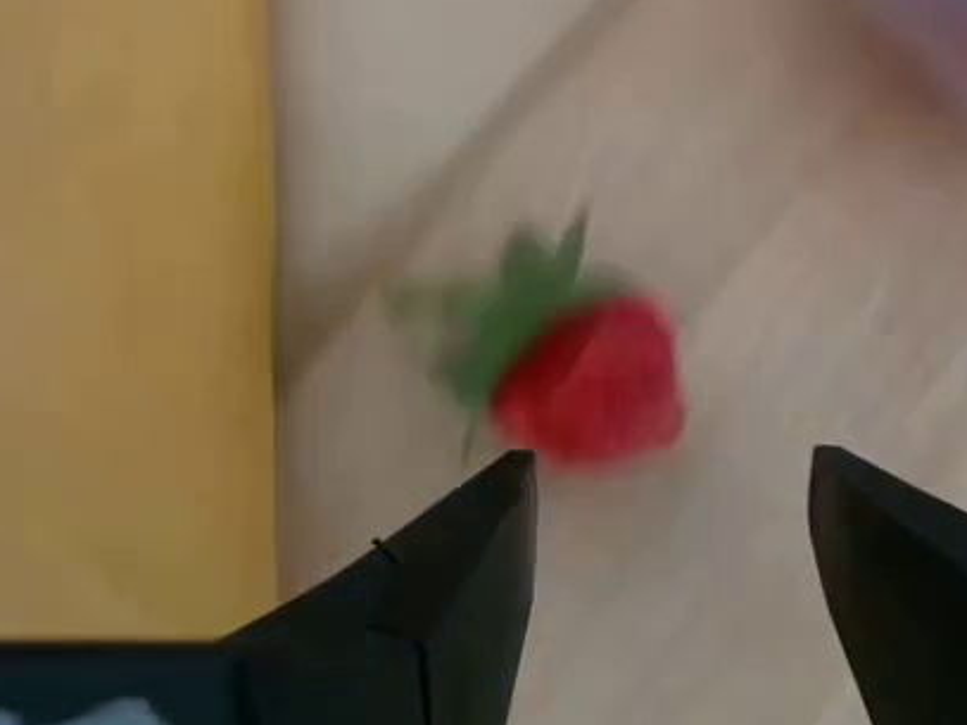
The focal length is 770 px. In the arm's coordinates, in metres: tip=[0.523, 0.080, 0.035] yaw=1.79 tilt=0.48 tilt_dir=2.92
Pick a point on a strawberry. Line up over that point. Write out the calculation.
Strawberry: pixel (592, 381)
Spot straight below the gripper: (614, 462)
Offset right in the image ~ -0.009 m
Offset up in the image ~ 0.014 m
Image right, in the arm's axes = (cos(yaw), sin(yaw)) = (cos(1.79), sin(1.79)) = (-0.217, 0.976)
Image up, in the arm's axes = (-sin(yaw), cos(yaw)) = (-0.976, -0.217)
Move = offset right * image right + offset up * image up = -0.009 * (-0.217, 0.976) + 0.014 * (-0.976, -0.217) = (-0.012, -0.012) m
Target = tip + move = (0.523, 0.080) + (-0.012, -0.012) = (0.511, 0.068) m
Distance to move = sqrt((-0.012)**2 + (-0.012)**2) = 0.017 m
Lined up to begin with (within 0.02 m)? 0.017 < 0.02, so yes
